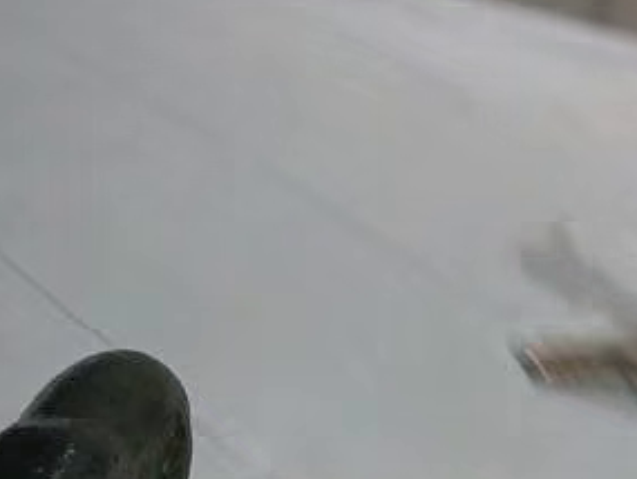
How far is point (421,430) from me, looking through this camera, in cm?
approx. 20.9 cm
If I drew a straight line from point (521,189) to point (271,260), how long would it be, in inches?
approx. 6.2 in
